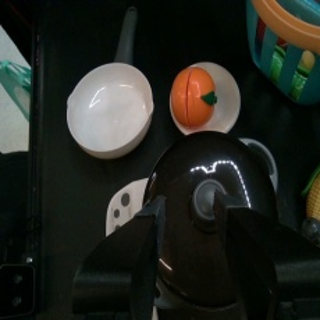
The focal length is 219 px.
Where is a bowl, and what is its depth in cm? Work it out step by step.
Location: (110, 109)
Edge pixels: (81, 80), (140, 140)
Size in pixels = √((140 − 81)² + (140 − 80)²) = 84 px
Physical size ≈ 12.0 cm
Distance = focal length × physical size ÷ size in pixels = 219 × 12.0 ÷ 84 = 31.3 cm
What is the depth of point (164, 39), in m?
0.38
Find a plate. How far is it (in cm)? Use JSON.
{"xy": [227, 106], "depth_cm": 31.5}
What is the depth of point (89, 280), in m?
0.07
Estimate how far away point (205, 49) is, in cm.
36.0
